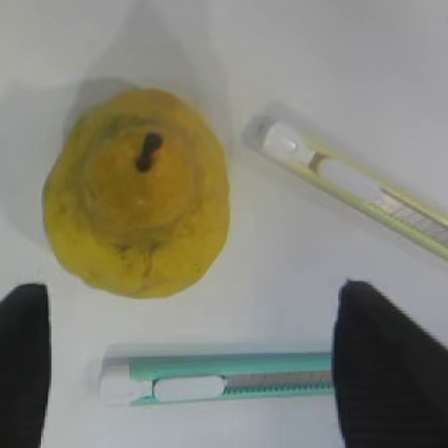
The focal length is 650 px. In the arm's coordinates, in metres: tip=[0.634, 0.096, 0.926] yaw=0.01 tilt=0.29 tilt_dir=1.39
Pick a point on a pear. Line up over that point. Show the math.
Pear: pixel (138, 194)
Where the gripper would land: (175, 235)
Gap right in the image: about -0.012 m
Gap up in the image: about 0.016 m
Image right, in the arm's axes = (cos(yaw), sin(yaw)) = (cos(0.01), sin(0.01)) = (1.000, 0.010)
Image up, in the arm's axes = (-sin(yaw), cos(yaw)) = (-0.010, 1.000)
Move = gap right * image right + gap up * image up = -0.012 * (1.000, 0.010) + 0.016 * (-0.010, 1.000) = (-0.012, 0.016) m
Goal = tip + move = (0.634, 0.096) + (-0.012, 0.016) = (0.622, 0.112) m
Distance to move = sqrt((-0.012)^2 + 0.016^2) = 0.02000 m
Lined up to begin with (within 0.02 m)? 0.02000 >= 0.02, so no
